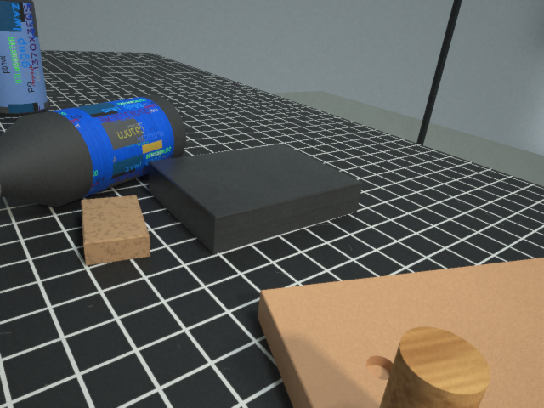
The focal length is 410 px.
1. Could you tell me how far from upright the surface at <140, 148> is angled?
7 deg
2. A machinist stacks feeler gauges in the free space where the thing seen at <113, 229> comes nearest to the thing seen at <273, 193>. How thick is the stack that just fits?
0.8 inches
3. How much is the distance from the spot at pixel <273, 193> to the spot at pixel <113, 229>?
4.0 inches
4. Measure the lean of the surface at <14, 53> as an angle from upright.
0 deg
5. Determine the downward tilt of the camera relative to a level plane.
25 deg
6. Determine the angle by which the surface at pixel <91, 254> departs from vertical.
0 deg
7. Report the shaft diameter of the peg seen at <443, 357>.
0.9 inches
